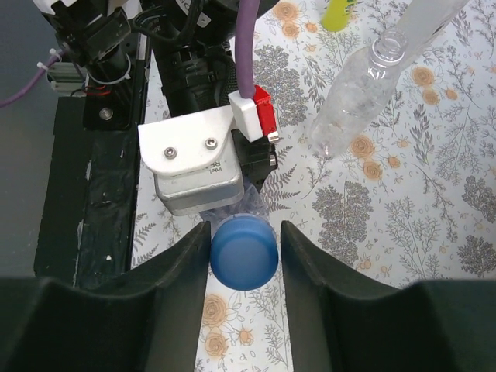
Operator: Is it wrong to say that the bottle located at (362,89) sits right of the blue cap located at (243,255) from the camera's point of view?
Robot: no
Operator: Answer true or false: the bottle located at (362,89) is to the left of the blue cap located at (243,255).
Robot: false
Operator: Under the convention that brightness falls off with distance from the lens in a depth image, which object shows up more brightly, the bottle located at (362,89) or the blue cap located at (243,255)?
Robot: the blue cap
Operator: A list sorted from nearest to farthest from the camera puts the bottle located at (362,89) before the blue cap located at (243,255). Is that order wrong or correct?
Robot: wrong
